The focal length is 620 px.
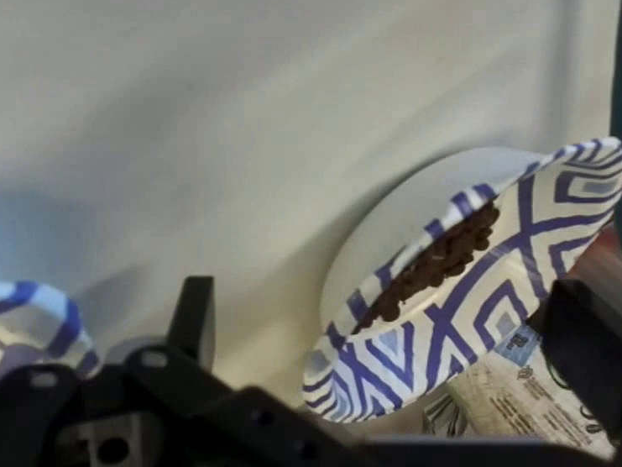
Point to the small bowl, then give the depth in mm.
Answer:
(492, 291), 298 mm

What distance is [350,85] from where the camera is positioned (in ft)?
0.573

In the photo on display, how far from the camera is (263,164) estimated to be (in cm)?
17.7

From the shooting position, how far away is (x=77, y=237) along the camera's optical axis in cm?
15.5

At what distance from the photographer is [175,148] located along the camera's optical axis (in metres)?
0.154

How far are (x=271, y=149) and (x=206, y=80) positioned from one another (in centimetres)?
3.4

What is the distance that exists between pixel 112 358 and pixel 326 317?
7.7 cm

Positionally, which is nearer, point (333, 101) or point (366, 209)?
point (333, 101)

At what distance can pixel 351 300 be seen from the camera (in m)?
0.190

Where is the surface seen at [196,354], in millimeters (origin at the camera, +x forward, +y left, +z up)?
(124, 24, -25)

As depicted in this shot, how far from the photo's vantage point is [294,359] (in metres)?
0.281

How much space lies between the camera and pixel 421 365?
29.3cm

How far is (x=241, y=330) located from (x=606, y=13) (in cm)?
17.3

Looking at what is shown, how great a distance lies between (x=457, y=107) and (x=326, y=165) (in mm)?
53

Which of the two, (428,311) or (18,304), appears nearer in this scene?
(18,304)

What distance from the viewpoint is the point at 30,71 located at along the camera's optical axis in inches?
4.66

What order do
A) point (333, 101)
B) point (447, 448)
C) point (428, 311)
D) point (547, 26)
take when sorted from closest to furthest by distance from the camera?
point (447, 448) < point (333, 101) < point (547, 26) < point (428, 311)

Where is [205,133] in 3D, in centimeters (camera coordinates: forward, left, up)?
(15.6, 2.7, 2.6)
